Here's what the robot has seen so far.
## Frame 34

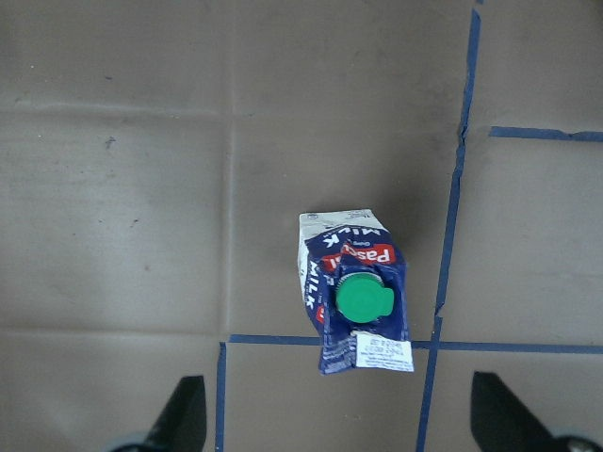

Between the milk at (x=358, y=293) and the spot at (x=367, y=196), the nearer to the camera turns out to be the milk at (x=358, y=293).
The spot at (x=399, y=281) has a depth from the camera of 0.278 m.
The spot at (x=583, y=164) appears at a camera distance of 0.454 m.
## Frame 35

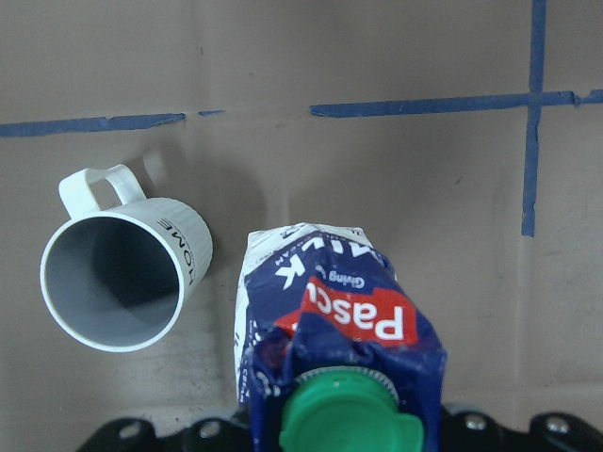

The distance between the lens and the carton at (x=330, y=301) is 0.128 m.
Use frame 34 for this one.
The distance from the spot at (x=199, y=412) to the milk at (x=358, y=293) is 0.155 m.
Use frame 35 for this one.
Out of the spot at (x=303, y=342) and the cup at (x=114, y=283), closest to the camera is the spot at (x=303, y=342).
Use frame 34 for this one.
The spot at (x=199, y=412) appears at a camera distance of 0.138 m.
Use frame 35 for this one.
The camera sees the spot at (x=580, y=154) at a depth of 0.331 m.
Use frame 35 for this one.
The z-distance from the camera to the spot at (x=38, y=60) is 0.315 m.
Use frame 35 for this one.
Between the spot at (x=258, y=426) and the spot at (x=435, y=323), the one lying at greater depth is the spot at (x=435, y=323).
